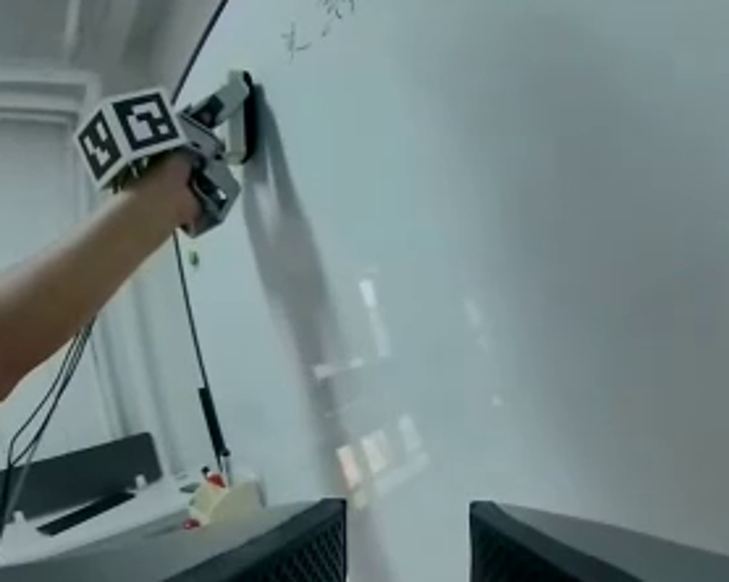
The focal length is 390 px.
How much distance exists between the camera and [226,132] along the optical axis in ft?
1.547

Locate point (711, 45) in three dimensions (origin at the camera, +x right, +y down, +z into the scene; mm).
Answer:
(179, -134, 142)

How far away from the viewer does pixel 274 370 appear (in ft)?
1.695

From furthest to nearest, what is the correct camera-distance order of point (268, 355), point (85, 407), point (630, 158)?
1. point (85, 407)
2. point (268, 355)
3. point (630, 158)

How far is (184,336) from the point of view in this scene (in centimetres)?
193.2

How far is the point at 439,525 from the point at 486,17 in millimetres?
422

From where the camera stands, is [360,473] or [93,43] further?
[93,43]

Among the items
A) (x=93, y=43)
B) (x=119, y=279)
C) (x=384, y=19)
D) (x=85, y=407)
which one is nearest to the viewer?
(x=384, y=19)

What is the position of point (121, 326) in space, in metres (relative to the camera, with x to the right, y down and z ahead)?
(-1.336, 0.188, 2.044)

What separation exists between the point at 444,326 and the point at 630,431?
15.2cm

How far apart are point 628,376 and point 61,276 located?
0.466 m

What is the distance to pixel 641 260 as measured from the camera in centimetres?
18.9

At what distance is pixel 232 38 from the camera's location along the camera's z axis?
53.1 cm

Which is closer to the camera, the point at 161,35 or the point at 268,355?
the point at 268,355

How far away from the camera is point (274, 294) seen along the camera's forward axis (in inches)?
19.34

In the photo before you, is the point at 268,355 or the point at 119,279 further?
the point at 268,355

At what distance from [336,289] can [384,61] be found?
21.6cm

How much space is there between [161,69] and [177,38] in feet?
1.078

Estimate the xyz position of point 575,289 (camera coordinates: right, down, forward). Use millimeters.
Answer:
(129, -1, 220)

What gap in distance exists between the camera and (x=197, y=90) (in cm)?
63.9

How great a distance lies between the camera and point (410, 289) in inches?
12.68

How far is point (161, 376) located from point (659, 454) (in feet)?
7.601

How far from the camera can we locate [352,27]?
1.119 feet
